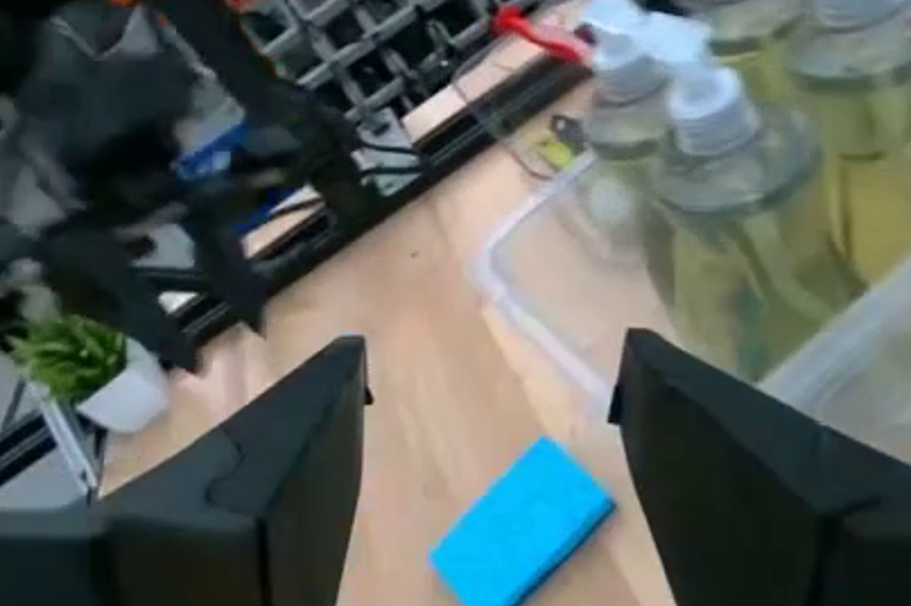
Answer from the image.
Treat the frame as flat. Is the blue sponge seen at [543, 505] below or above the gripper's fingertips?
Below
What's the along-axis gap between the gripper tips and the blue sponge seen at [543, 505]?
9.7 inches
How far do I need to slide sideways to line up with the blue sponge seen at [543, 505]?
2.5 inches to the right
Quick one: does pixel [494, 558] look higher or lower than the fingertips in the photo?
Lower
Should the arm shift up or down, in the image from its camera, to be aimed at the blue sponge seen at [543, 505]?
Down
